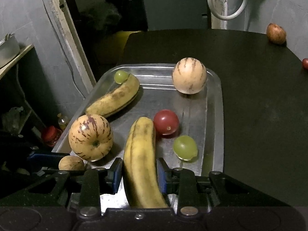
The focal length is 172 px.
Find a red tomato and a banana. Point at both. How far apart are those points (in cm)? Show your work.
Red tomato: at (165, 121), depth ≈ 19.6 cm
Banana: at (141, 157), depth ≈ 13.4 cm
Offset in the image plane ≈ 4.0 cm
Depth offset = 19.6 - 13.4 = 6.2 cm
Distance = sqrt(offset in the image plane^2 + depth offset^2) = sqrt(4.0^2 + 6.2^2) = 7.4 cm
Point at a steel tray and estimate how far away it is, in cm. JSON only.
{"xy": [214, 123], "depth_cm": 19.7}
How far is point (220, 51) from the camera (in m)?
0.33
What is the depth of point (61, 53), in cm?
80.9
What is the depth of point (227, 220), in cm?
4.6
